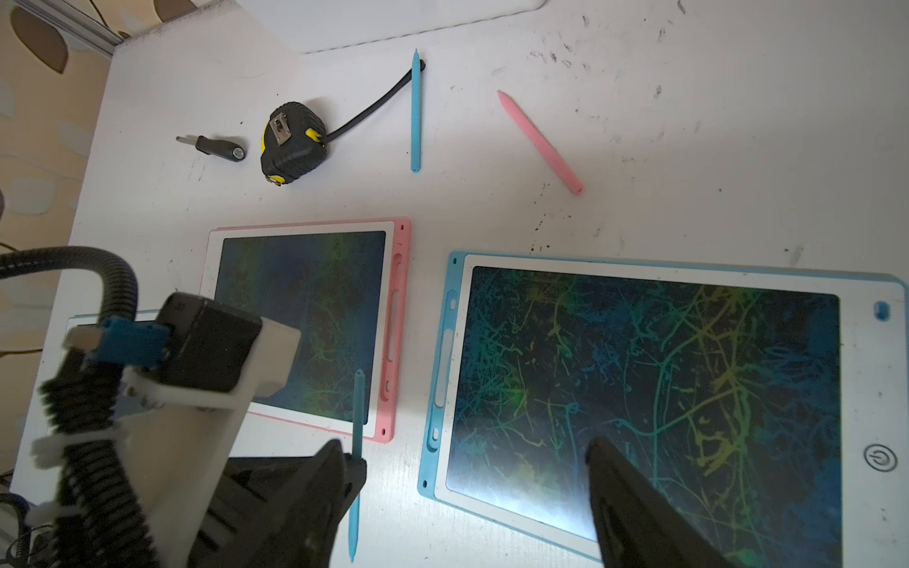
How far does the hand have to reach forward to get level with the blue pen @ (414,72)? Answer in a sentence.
Moving straight along its axis, the tool tip reaches the level of the blue pen @ (414,72) after 305 millimeters.
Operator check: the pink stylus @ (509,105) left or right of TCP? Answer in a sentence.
To grasp the pink stylus @ (509,105), the jaws have to slide right.
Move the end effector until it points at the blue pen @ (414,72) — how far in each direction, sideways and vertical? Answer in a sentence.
Relative to where the gripper currently aims, the blue pen @ (414,72) lies 47 millimeters to the left and 119 millimeters up.
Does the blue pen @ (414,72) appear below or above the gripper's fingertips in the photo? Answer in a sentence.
The blue pen @ (414,72) appears above the gripper's fingertips in the photo.
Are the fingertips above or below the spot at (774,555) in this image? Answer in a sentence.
The fingertips appear above the spot at (774,555) in the image.
